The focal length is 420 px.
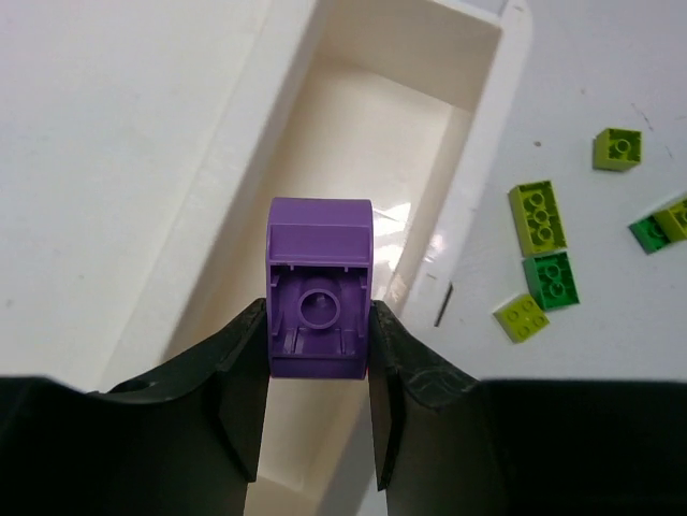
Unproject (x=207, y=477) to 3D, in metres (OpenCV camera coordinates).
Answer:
(-0.023, 0.038, 0.074)

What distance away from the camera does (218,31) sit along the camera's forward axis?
0.160 m

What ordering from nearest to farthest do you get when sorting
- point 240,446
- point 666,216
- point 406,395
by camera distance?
point 406,395 → point 240,446 → point 666,216

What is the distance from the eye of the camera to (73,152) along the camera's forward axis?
0.155 metres

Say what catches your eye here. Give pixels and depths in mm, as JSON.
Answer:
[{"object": "open drawer", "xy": [397, 129], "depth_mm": 238}, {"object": "purple block", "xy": [319, 242], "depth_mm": 128}]

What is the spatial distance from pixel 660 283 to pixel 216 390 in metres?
0.446

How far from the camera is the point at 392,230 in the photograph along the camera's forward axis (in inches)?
8.99

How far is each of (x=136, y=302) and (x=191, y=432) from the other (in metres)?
0.088

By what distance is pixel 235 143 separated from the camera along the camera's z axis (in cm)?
14.7

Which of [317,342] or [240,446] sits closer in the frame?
[240,446]

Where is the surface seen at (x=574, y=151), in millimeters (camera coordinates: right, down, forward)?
(232, -107, 405)

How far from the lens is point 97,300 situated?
0.147 m

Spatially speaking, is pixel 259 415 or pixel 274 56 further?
pixel 274 56

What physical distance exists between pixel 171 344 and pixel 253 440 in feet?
0.158

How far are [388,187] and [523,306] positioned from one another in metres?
0.205

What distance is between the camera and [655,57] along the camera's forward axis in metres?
0.417

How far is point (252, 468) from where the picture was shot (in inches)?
4.31

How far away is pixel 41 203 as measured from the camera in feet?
0.499
